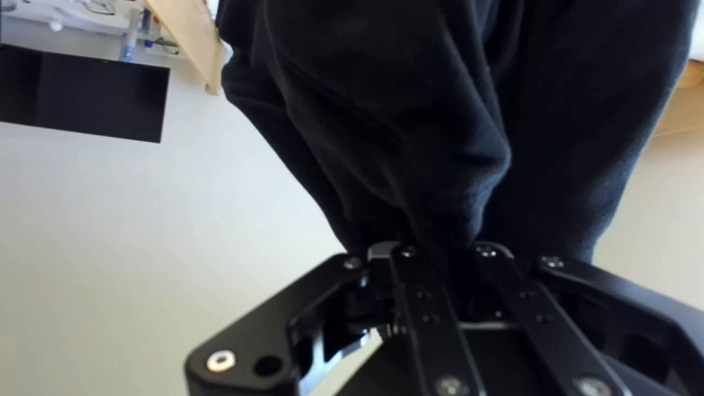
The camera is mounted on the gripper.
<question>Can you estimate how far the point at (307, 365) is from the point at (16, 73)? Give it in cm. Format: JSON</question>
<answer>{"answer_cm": 269.2}</answer>
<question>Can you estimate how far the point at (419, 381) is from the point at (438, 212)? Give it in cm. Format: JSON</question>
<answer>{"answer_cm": 6.3}</answer>
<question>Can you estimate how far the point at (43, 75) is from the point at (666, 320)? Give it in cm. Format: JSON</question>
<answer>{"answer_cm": 268.4}</answer>
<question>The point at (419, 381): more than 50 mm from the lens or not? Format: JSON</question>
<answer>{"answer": true}</answer>
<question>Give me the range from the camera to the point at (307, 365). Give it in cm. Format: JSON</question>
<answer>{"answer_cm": 10.4}</answer>
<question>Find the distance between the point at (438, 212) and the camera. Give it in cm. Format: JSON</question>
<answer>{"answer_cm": 12.5}</answer>
